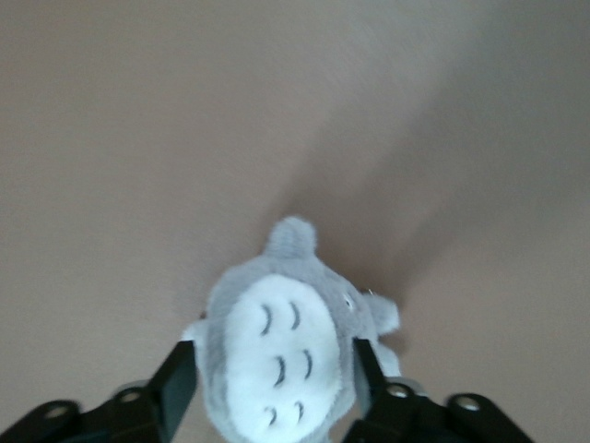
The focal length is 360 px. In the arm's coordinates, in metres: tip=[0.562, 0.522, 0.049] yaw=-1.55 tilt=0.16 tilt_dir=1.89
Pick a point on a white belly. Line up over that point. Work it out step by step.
White belly: at (285, 351)
Where the gripper would land: (273, 352)
Offset right in the picture ≈ 0.007 m
Offset up in the picture ≈ 0.010 m
Picture right, in the arm's axes = (cos(yaw), sin(yaw)) = (cos(-1.55), sin(-1.55)) = (0.021, -1.000)
Picture up, in the arm's axes = (-sin(yaw), cos(yaw)) = (1.000, 0.021)
Move = offset right × picture right + offset up × picture up = 0.007 × (0.021, -1.000) + 0.010 × (1.000, 0.021) = (0.010, -0.007) m
Target = tip + move = (0.562, 0.522) + (0.010, -0.007) = (0.572, 0.515) m
Distance to move = √(0.010² + (-0.007)²) = 0.012 m
Already lined up (within 0.02 m)? 0.012 < 0.02, so yes
